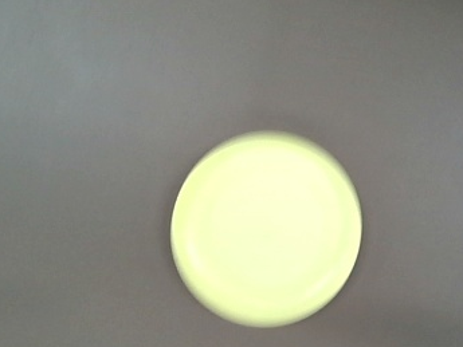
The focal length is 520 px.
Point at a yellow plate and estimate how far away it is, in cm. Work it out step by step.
Pixel: (267, 212)
Endpoints: (265, 131), (265, 326)
Apparent size = 326 − 131 = 195 px
True size ≈ 19.4 cm
Distance = focal length × true size / apparent size = 520 × 19.4 / 195 = 51.7 cm
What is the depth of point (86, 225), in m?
0.523
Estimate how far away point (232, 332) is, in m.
0.539
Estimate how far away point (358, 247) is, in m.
0.529
